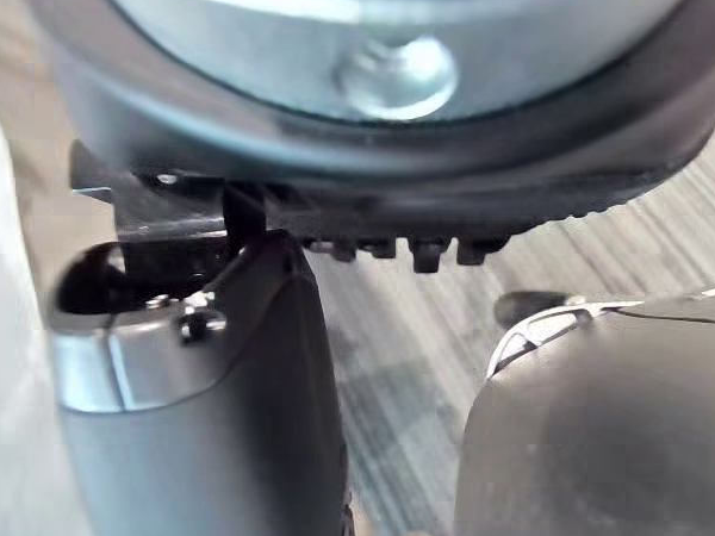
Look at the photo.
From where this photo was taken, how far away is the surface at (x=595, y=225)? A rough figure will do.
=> Depth: 53 cm.
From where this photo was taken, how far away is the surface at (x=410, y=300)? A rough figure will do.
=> Depth: 59 cm.
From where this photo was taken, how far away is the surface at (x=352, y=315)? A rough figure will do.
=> Depth: 61 cm.
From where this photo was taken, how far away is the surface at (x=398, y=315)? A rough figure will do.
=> Depth: 60 cm.
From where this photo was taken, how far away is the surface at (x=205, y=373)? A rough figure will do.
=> Depth: 5 cm.
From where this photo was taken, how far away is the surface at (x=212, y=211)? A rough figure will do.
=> Depth: 6 cm.
